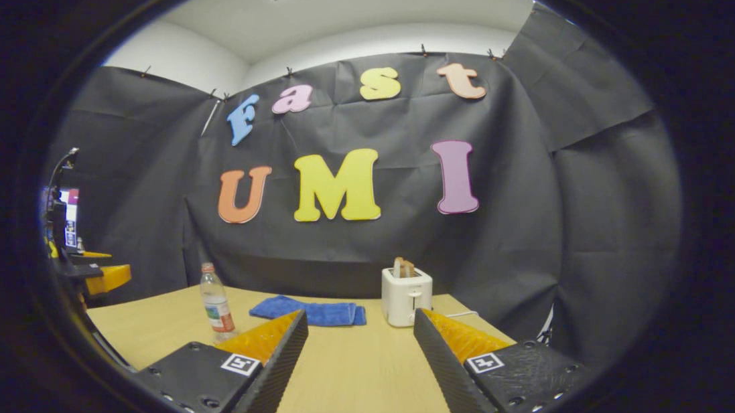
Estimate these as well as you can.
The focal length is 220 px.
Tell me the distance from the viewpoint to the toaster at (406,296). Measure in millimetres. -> 534
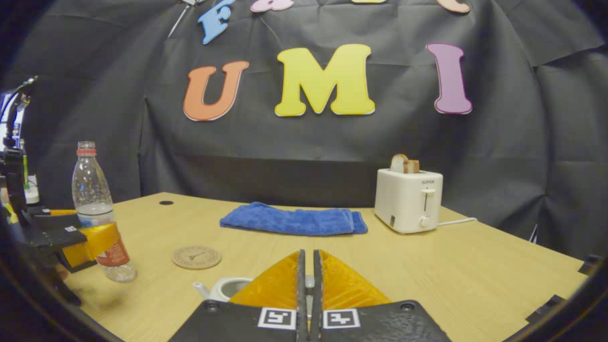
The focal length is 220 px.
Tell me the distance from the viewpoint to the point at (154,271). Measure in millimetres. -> 263
